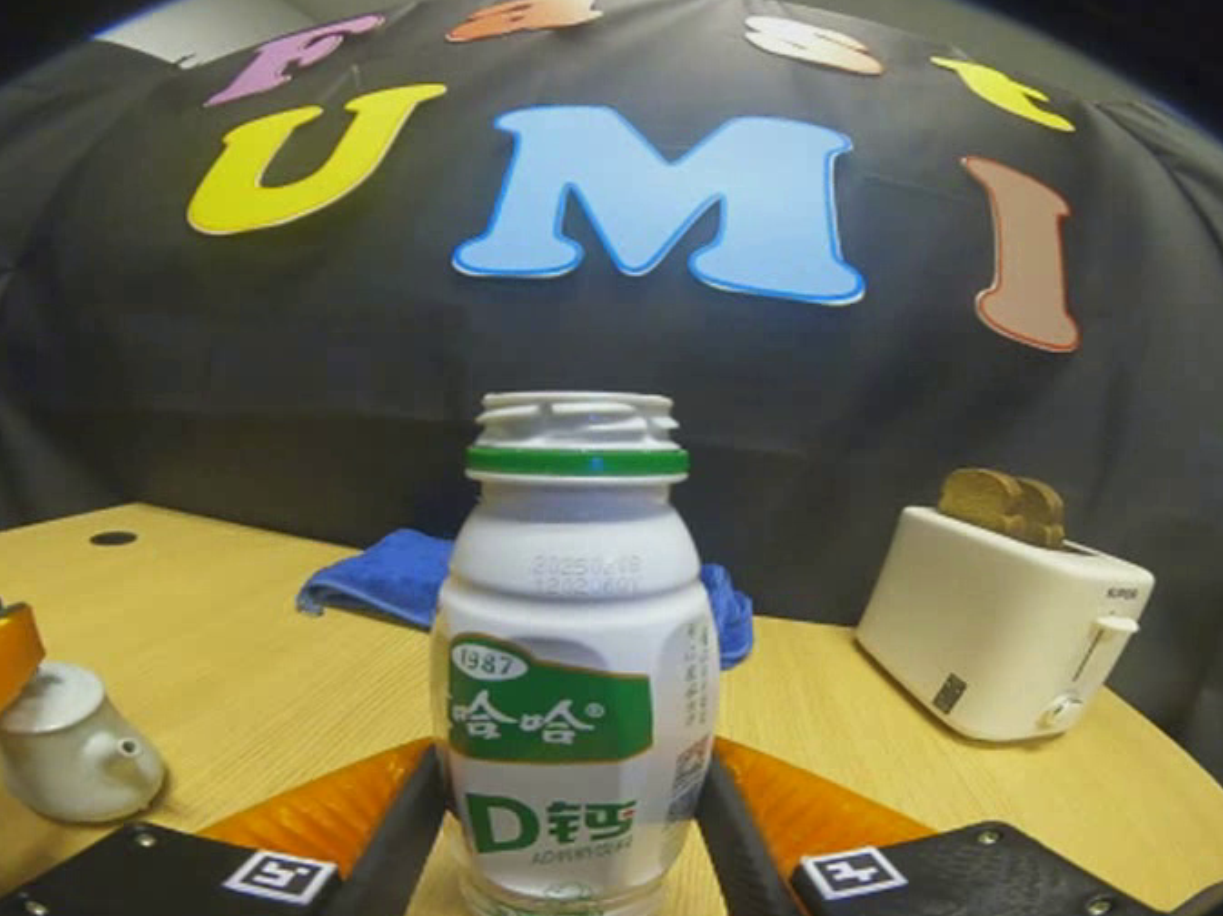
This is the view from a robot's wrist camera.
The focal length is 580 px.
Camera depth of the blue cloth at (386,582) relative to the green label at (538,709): farther.
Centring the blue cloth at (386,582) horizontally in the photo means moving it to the right.
